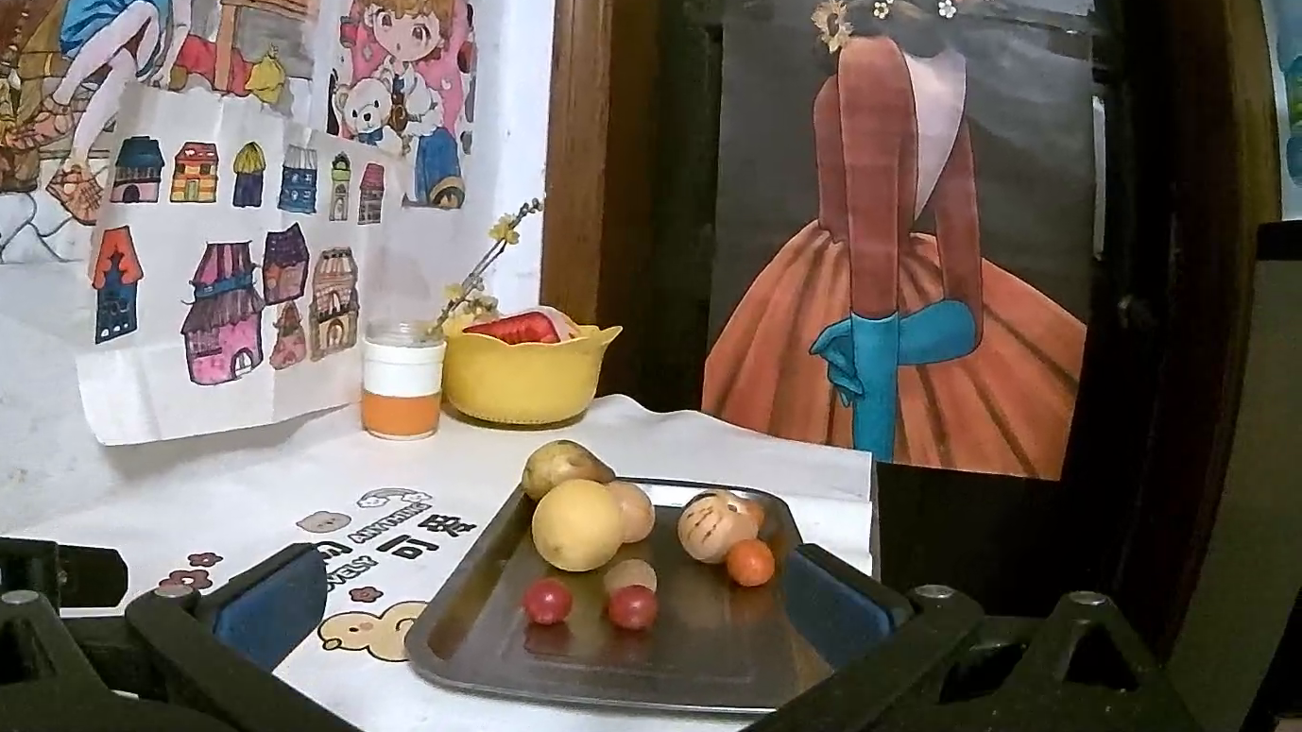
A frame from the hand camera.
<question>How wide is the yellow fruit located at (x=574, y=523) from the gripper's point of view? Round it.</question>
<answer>0.05 m.</answer>
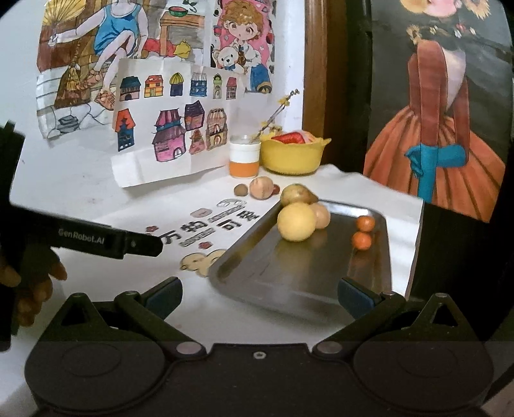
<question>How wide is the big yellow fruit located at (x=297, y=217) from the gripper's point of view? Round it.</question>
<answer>0.06 m.</answer>
